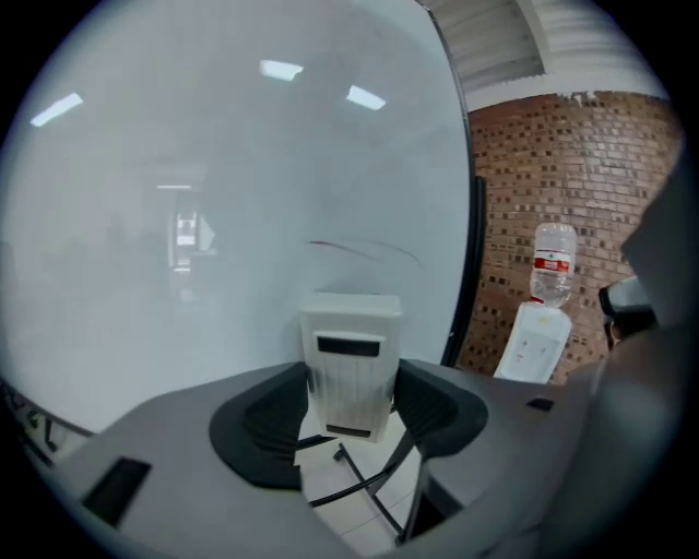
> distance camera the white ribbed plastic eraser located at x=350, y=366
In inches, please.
3.1 inches
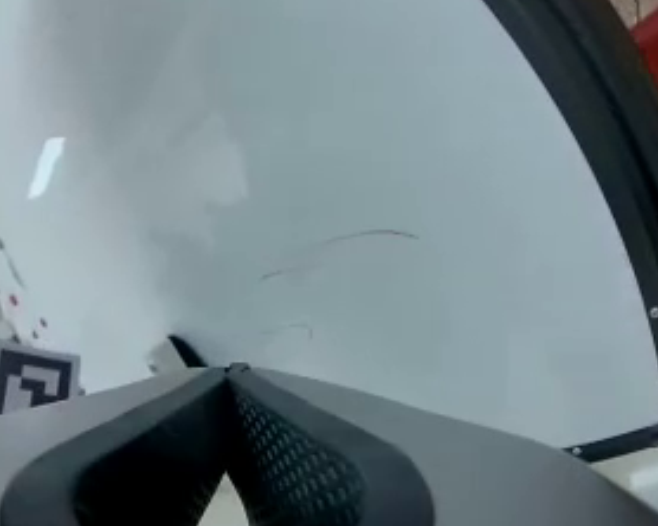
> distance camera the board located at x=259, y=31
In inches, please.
6.9 inches
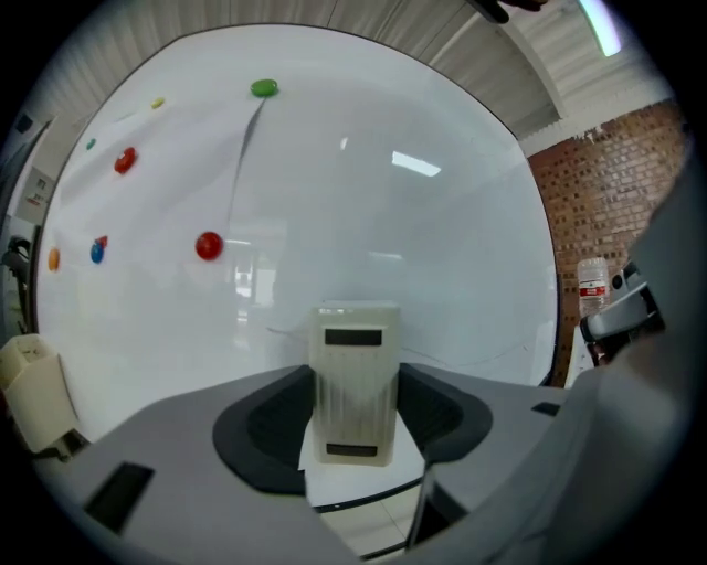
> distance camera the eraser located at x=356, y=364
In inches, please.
3.3 inches
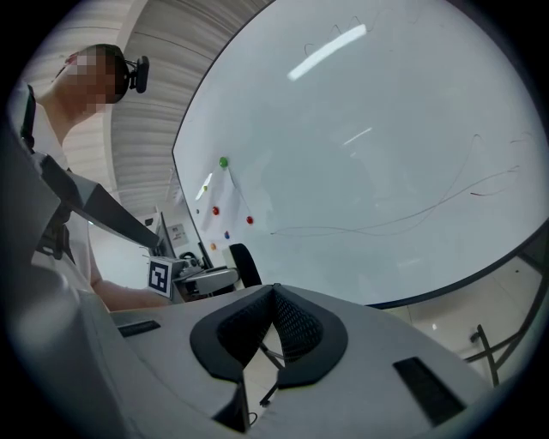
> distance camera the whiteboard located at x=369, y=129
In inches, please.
6.3 inches
